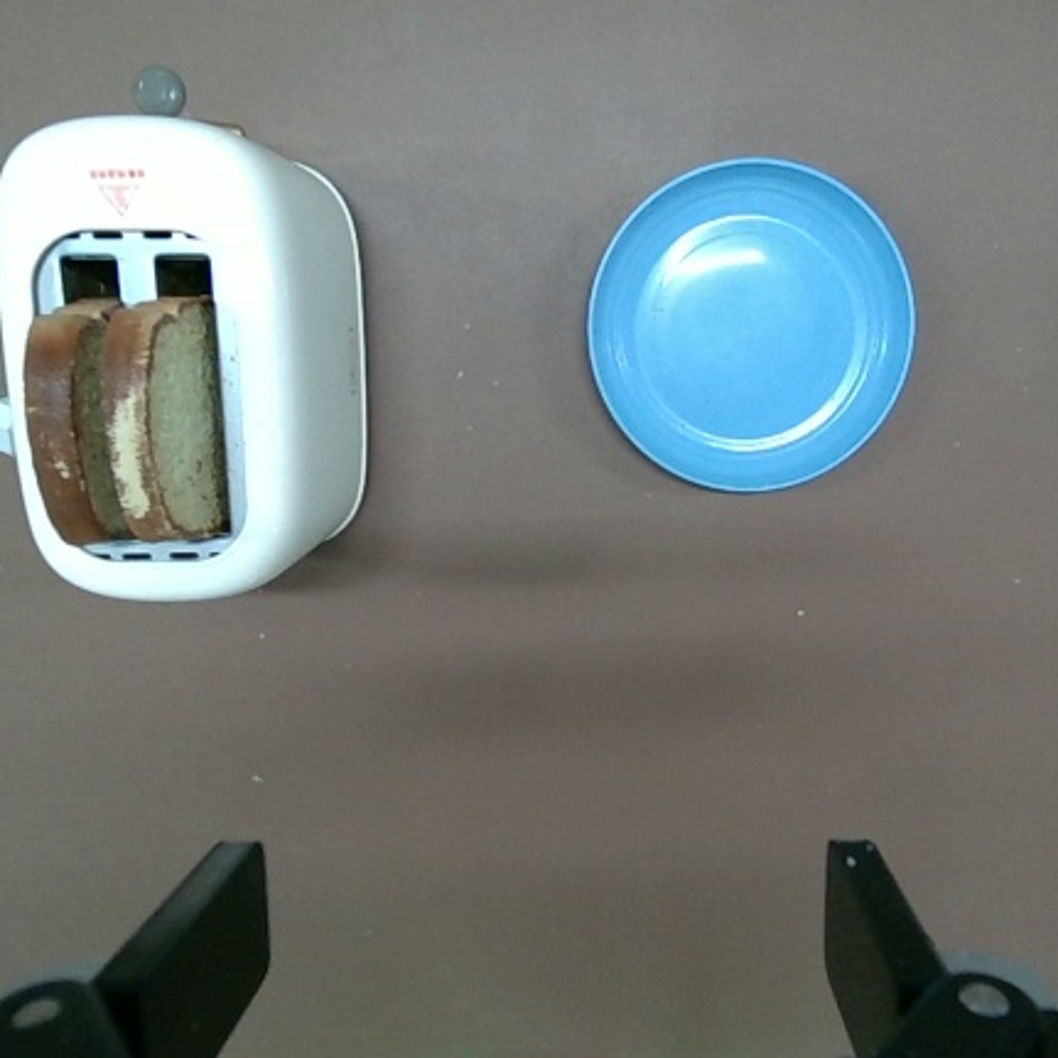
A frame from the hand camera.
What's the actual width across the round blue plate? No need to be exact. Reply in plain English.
To fit around the round blue plate, the fingers should spread 197 millimetres.
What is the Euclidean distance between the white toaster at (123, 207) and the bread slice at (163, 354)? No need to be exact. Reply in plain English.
The white toaster at (123, 207) and the bread slice at (163, 354) are 79 millimetres apart.
